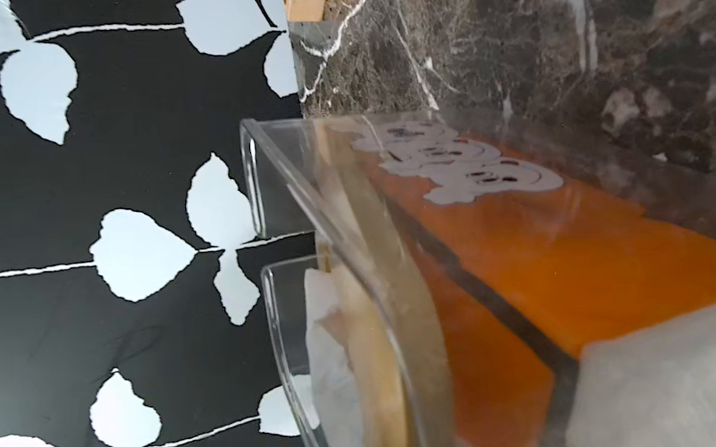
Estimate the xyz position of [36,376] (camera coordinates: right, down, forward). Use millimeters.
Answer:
(-338, 157, 629)

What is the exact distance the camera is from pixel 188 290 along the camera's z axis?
660mm

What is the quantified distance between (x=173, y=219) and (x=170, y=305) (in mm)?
95

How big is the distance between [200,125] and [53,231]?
181mm

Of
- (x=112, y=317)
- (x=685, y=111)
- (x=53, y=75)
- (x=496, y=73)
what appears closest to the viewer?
(x=685, y=111)

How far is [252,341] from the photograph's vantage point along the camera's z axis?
2.257ft

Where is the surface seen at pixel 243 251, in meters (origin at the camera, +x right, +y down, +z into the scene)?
(-0.133, 0.035, 0.670)

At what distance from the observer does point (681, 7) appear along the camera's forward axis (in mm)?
128

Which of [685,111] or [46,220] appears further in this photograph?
[46,220]

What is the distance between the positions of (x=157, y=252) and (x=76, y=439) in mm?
218

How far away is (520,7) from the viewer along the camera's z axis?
7.73 inches

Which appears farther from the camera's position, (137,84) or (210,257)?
(210,257)

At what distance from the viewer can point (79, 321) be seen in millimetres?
633

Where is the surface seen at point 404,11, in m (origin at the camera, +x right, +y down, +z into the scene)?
(0.030, -0.117, 0.303)

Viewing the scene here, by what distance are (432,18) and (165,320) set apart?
512mm

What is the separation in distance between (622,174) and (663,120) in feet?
0.070

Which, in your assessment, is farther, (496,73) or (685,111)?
(496,73)

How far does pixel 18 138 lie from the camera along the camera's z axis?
59.4 centimetres

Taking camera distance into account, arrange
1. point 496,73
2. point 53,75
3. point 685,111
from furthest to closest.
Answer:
point 53,75 → point 496,73 → point 685,111

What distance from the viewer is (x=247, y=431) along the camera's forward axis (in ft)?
2.306

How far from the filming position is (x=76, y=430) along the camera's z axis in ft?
2.126

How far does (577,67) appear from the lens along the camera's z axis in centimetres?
17.1

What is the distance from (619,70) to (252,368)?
0.622 m
